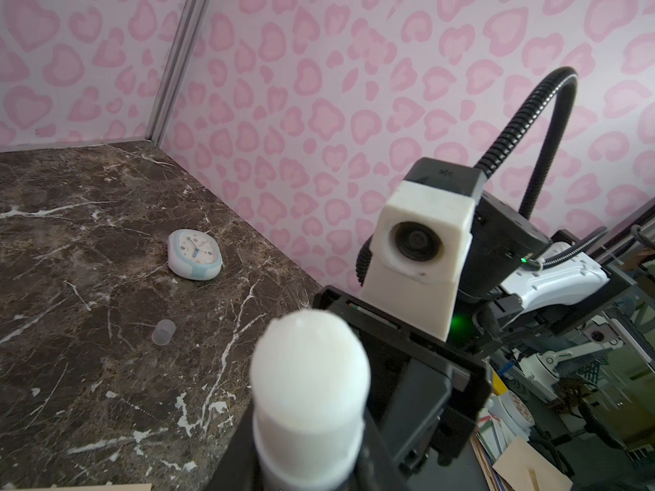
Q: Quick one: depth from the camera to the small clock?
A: About 503 mm
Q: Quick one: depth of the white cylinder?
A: About 55 mm
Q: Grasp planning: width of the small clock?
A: About 91 mm
